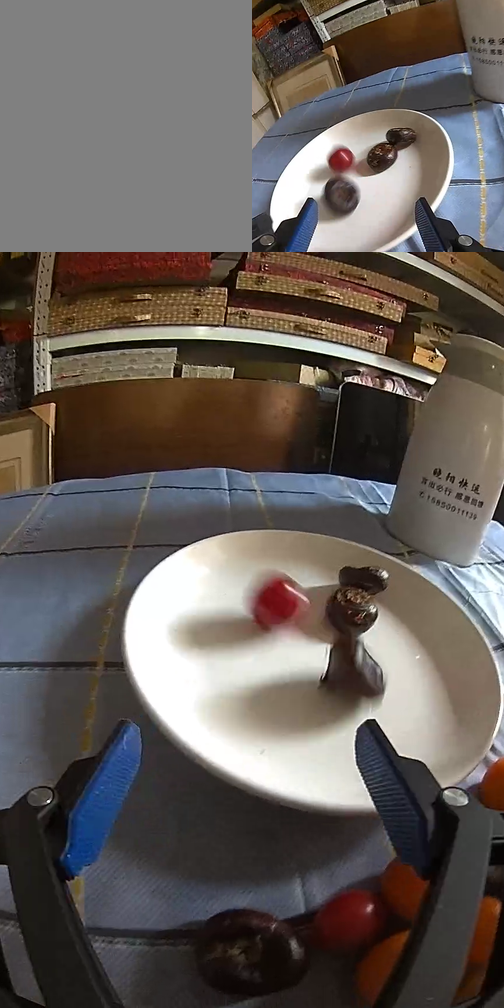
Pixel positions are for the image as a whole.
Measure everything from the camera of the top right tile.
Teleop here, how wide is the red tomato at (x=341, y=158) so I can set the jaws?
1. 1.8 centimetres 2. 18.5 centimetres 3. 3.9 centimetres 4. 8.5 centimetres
3
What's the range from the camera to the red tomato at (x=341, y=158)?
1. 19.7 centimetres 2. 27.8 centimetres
2
